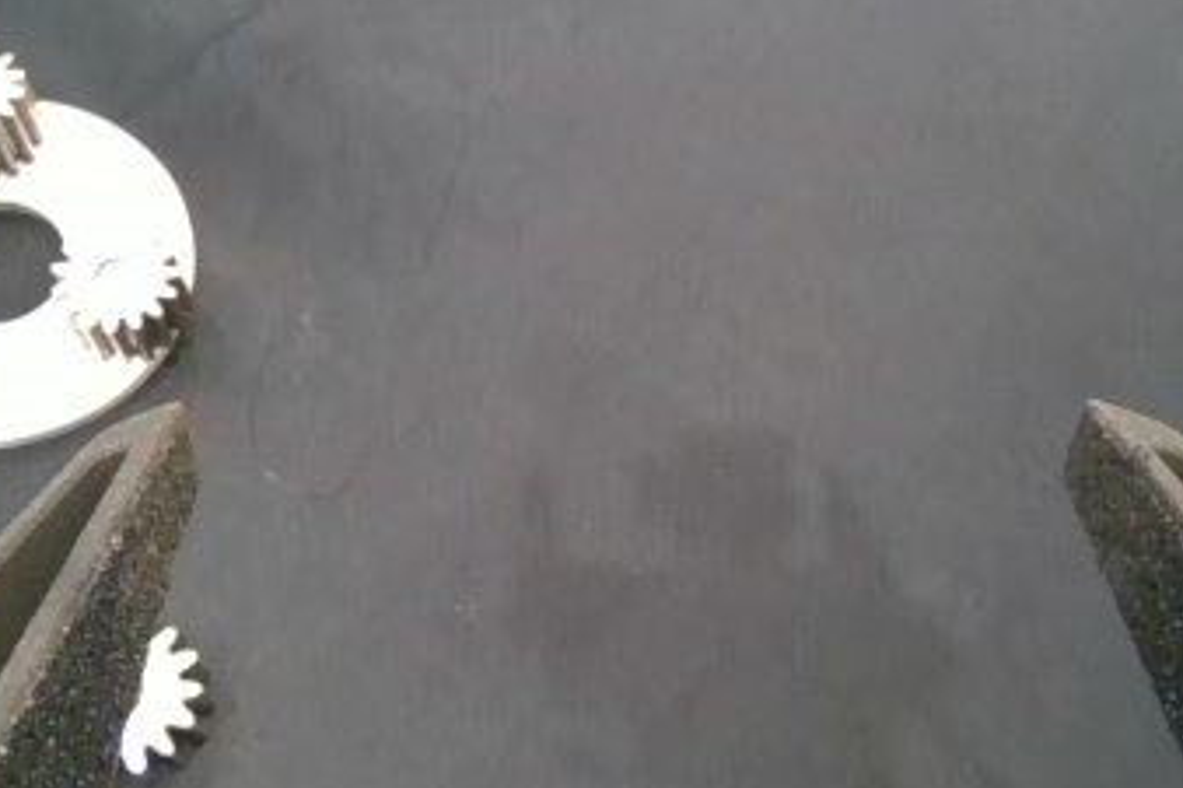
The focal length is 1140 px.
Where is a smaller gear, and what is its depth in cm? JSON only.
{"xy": [173, 681], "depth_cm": 35.0}
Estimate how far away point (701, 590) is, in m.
0.402
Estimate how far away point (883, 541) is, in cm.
41.5
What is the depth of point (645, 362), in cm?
42.8
